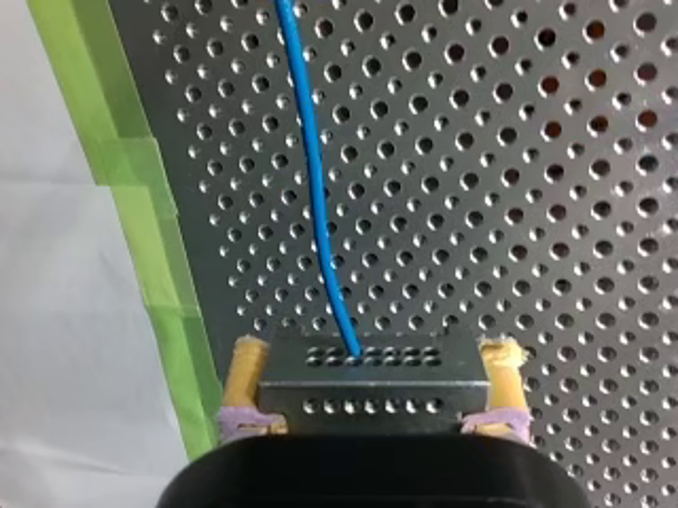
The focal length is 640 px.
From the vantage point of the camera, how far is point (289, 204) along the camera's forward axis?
354 millimetres

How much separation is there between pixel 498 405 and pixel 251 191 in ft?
0.87

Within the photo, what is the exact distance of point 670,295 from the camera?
0.31 meters

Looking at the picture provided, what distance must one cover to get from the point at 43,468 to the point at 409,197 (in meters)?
0.43

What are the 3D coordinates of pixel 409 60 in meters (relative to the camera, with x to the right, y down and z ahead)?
(0.034, -0.092, 0.303)

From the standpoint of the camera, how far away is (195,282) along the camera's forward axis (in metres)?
0.40

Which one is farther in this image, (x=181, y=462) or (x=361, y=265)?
(x=181, y=462)

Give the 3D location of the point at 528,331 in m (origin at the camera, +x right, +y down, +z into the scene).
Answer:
(0.102, 0.042, 0.339)

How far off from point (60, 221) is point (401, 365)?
359mm

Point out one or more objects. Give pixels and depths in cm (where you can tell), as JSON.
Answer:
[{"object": "blue cable", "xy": [312, 159]}, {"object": "worktop", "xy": [602, 212], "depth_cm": 30.4}, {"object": "connector", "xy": [371, 390], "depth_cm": 11.1}]

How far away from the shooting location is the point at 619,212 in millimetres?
298

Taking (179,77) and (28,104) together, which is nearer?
(179,77)

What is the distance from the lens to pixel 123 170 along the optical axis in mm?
381

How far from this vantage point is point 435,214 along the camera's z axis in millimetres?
332

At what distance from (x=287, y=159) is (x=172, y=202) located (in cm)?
8.0

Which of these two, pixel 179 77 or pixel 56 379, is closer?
pixel 179 77

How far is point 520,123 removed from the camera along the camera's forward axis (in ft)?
0.97

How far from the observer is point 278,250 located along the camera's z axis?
0.37 metres
